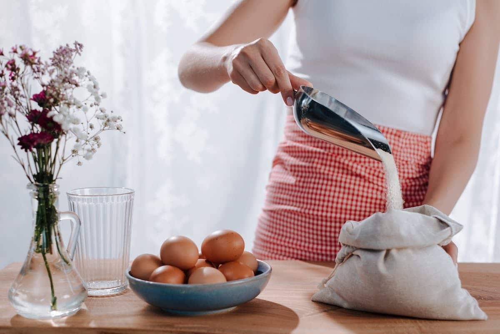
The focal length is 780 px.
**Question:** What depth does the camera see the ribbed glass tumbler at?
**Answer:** 113.0 cm

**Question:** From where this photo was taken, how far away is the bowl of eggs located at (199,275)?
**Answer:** 103.0 cm

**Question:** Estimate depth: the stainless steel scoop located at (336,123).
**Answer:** 112.3 cm

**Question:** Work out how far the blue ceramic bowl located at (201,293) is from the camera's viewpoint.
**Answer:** 101.0 cm

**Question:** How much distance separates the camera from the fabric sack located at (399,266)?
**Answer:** 102.3 cm

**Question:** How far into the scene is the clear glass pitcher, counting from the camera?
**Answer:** 102.5 cm

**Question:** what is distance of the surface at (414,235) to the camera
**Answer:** 103.5 cm

